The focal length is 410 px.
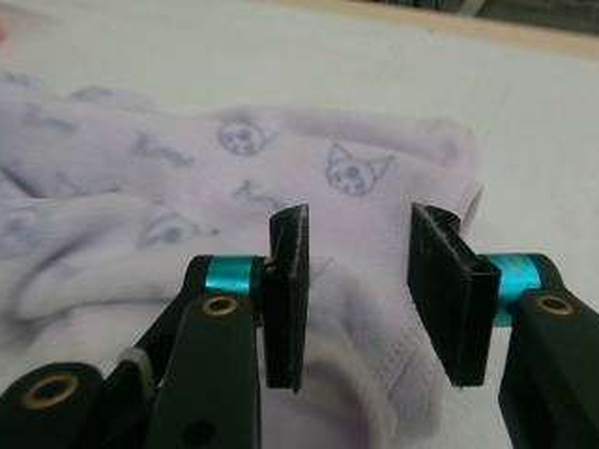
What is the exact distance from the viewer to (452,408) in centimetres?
13.9

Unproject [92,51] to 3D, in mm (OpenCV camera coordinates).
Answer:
(-174, -146, 349)

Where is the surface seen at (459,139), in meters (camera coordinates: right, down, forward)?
(0.082, -0.044, 0.205)

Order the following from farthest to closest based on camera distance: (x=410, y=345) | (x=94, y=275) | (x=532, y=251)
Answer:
(x=532, y=251)
(x=94, y=275)
(x=410, y=345)

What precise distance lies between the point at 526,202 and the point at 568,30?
5.658 feet

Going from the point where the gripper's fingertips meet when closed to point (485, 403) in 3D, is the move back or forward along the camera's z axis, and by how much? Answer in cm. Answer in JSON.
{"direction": "forward", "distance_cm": 2.7}

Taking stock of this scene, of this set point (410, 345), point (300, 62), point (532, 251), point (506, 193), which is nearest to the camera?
point (410, 345)

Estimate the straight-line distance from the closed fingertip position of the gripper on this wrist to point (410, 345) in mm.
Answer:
37

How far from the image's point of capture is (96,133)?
7.48 inches

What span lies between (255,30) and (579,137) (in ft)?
0.83

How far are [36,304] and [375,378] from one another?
11.8cm

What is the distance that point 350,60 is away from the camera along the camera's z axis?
0.29 meters

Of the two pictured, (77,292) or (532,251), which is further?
(532,251)

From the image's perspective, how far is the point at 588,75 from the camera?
0.25 meters

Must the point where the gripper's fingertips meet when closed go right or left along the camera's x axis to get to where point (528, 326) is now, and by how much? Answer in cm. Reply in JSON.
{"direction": "right", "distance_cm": 2.1}

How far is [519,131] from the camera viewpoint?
224 mm

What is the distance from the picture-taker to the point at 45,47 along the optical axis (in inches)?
14.24

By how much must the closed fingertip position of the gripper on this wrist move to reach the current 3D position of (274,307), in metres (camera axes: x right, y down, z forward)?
(-0.018, 0.008, -0.040)

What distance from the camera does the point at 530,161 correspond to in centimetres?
20.9

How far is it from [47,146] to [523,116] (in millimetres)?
251

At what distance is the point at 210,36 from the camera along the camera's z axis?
1.123 feet

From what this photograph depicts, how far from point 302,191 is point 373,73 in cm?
15.3

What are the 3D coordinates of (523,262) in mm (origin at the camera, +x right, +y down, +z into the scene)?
(41, 7, 73)

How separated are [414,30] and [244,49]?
134 mm

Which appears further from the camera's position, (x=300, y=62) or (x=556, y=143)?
(x=300, y=62)

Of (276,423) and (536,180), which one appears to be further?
(536,180)

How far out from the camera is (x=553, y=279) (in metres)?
0.07
